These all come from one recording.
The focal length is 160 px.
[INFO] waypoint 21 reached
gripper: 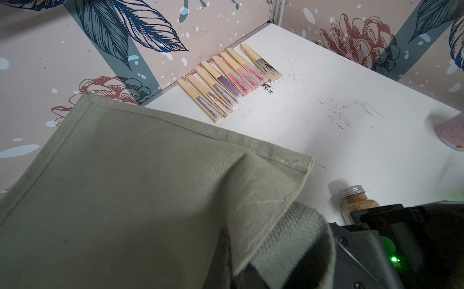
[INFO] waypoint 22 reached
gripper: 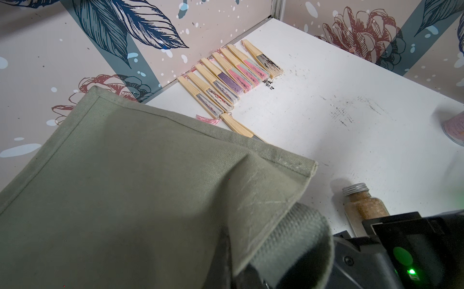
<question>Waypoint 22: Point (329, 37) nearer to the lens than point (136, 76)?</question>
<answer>nope</answer>
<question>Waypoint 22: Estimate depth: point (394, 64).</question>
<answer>Somewhere near 20.4 inches.</answer>
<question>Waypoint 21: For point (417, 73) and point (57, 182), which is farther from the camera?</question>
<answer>Point (417, 73) is farther.</answer>
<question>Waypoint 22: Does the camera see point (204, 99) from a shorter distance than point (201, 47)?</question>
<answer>yep</answer>
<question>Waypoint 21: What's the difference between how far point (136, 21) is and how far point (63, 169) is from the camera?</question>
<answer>Point (136, 21) is farther by 10.0 inches.</answer>
